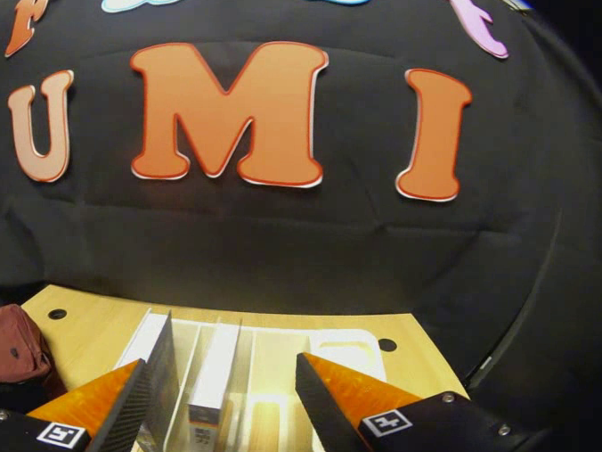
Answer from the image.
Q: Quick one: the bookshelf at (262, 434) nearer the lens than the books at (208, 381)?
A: no
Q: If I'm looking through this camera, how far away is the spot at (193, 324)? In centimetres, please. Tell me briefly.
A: The spot at (193, 324) appears at a camera distance of 37.2 cm.
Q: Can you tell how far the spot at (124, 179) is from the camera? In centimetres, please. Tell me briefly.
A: Along the camera's viewing axis, the spot at (124, 179) is 52.1 cm out.
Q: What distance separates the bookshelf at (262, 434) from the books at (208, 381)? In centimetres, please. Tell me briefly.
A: Measured in 3D, the distance from the bookshelf at (262, 434) to the books at (208, 381) is 25.8 cm.
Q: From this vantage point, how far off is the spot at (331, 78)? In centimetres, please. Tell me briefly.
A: Seen from the camera, the spot at (331, 78) lies at a depth of 49.0 cm.
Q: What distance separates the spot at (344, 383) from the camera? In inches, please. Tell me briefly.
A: The estimated depth of the spot at (344, 383) from the camera is 4.6 in.
